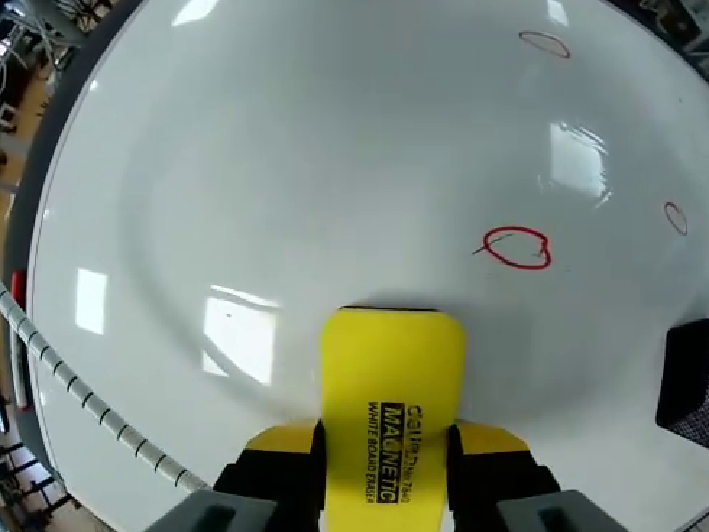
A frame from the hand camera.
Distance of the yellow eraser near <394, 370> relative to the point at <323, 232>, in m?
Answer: 0.067 metres
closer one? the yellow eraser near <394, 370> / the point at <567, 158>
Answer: The yellow eraser near <394, 370>
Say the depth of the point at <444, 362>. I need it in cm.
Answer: 9.3 centimetres
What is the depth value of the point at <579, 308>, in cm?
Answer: 12.0 centimetres
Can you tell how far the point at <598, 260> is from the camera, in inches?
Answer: 4.8 inches
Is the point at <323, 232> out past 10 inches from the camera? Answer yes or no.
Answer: No
